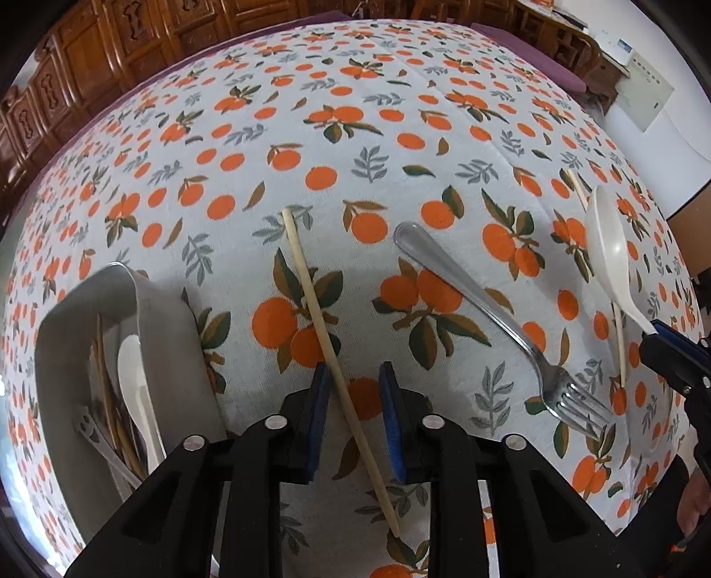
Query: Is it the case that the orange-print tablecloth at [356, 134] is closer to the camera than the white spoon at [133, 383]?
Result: no
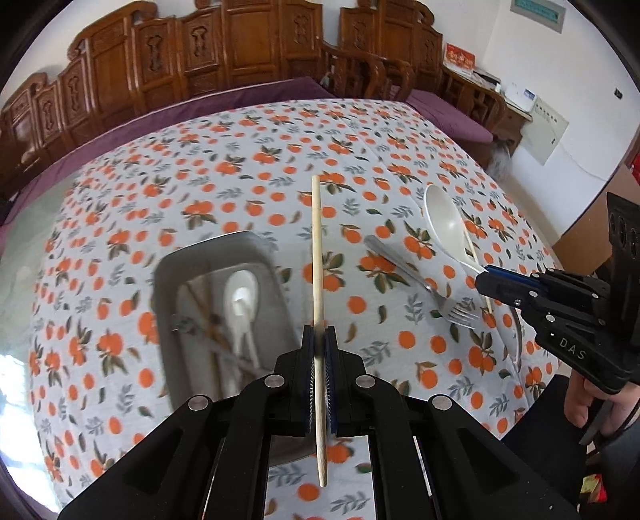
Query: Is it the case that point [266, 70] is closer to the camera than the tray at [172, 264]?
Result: no
